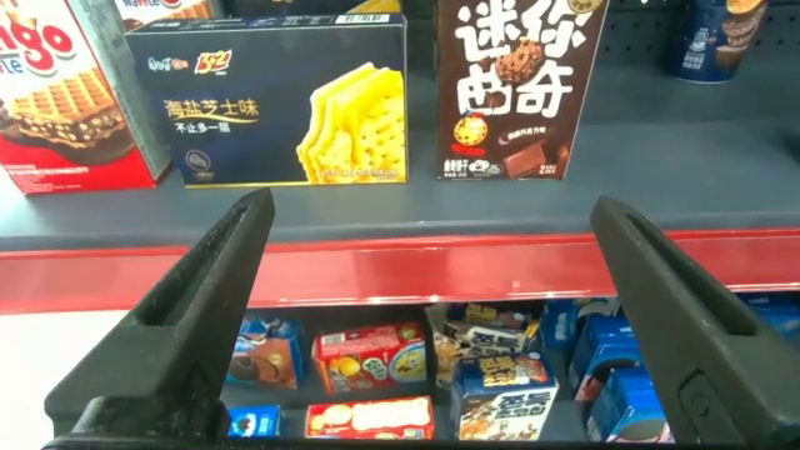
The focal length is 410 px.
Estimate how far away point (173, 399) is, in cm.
6.9
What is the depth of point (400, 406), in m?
0.475
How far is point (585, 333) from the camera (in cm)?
52.8
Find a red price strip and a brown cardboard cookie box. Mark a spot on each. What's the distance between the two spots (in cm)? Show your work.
Red price strip: pixel (413, 269), depth ≈ 25.3 cm
Brown cardboard cookie box: pixel (519, 86), depth ≈ 24.9 cm
Gap across the image ≈ 12.8 cm
Depth gap = 25.3 - 24.9 = 0.4 cm
Straight-line distance = √(gap across the image² + depth gap²) = √(12.8² + 0.4²) = 12.8 cm
